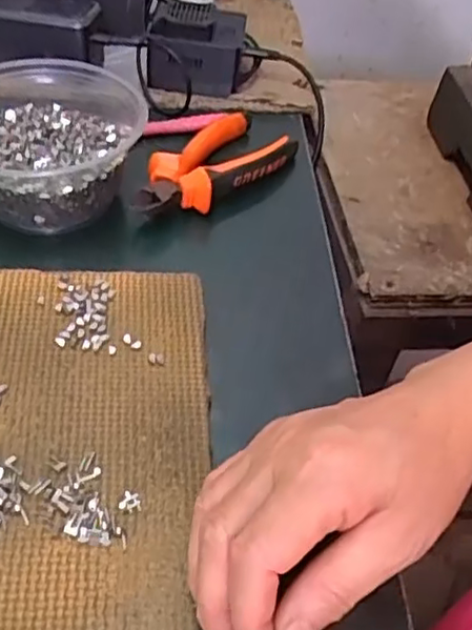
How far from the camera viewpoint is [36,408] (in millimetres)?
335

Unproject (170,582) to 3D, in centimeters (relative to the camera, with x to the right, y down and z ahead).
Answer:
(-2.8, 11.5, 28.2)

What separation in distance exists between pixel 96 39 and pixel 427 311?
1.104 feet

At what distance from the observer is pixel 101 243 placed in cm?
45.7

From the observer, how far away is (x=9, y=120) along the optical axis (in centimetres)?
46.5

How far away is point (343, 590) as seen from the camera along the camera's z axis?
0.241 m

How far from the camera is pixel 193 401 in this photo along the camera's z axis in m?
0.349

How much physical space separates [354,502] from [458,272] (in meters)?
0.287

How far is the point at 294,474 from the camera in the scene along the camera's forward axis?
0.243m

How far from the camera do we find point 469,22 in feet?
2.555

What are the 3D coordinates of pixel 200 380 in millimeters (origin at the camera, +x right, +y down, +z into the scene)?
(-20, 35, 358)

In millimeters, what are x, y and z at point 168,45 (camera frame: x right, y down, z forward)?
(-54, -210, 532)

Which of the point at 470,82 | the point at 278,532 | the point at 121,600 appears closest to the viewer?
the point at 278,532

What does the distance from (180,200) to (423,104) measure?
12.11 inches

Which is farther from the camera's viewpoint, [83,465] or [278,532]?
[83,465]

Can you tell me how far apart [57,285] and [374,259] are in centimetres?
22.6

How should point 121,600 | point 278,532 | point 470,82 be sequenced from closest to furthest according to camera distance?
point 278,532
point 121,600
point 470,82

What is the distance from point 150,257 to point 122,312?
0.091 meters

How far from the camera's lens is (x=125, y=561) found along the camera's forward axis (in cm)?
28.5

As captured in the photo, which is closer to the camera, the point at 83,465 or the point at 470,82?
the point at 83,465

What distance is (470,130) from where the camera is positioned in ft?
1.787

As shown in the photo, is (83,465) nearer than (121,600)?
No

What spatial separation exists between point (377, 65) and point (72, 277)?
0.552 meters
